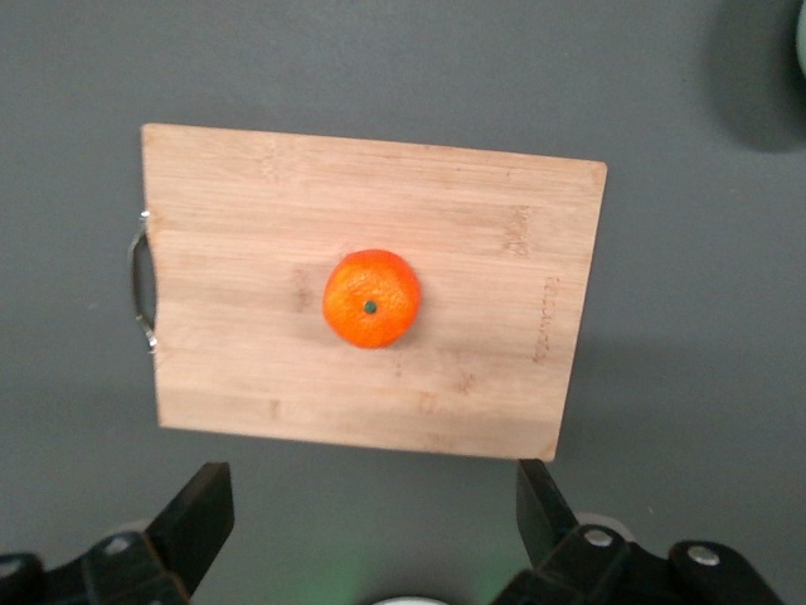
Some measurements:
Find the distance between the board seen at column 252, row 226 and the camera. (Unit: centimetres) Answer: Roughly 35.8 centimetres.
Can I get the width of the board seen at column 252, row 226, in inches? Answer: 12.8 inches or so.
